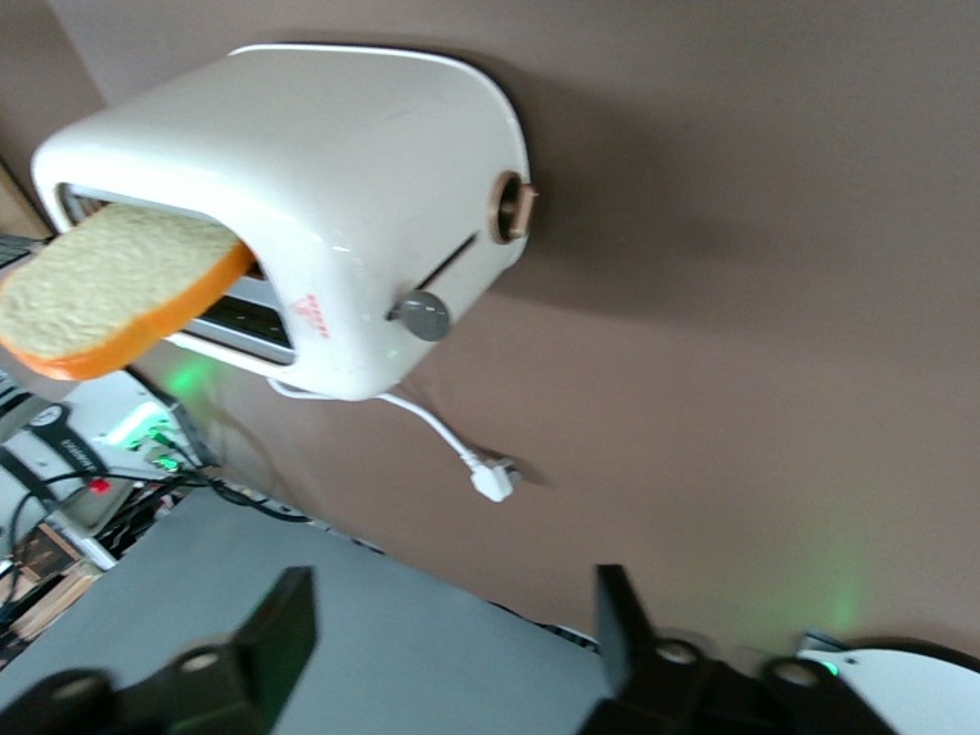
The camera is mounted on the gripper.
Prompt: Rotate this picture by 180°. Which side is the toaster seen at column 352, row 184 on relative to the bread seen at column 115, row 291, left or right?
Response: Left

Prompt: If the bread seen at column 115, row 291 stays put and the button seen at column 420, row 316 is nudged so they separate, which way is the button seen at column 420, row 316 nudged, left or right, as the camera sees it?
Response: Right

